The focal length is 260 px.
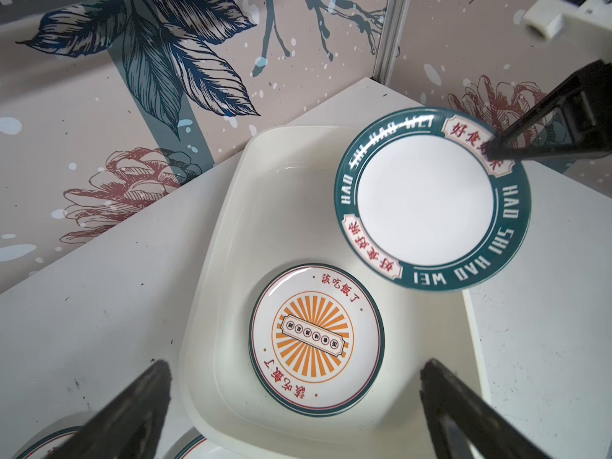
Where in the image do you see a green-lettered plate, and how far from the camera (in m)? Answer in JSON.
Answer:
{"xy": [426, 199], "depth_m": 0.279}

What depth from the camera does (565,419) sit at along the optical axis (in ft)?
1.09

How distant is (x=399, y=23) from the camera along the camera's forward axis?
0.68 meters

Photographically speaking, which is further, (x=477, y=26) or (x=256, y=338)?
(x=477, y=26)

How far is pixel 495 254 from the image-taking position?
0.25 metres

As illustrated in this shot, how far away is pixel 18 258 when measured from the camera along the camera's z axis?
0.40 metres

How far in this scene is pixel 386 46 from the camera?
724 mm

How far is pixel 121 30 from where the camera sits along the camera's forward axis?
0.34 m

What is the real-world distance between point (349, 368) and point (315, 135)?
380 mm

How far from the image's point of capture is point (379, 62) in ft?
2.48

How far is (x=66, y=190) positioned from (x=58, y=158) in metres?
0.05

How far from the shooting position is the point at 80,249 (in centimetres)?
44.6

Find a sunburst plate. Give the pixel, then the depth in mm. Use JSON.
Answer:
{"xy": [316, 339], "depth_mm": 352}

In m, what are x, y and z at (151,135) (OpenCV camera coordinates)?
(-0.278, -0.159, 0.448)

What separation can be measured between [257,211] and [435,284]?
1.072 feet

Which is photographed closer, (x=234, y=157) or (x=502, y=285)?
(x=502, y=285)

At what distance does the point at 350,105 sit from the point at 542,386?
0.63 m

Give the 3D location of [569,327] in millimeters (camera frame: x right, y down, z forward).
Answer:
(377, 131, 390)

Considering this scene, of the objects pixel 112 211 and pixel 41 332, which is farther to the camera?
pixel 112 211
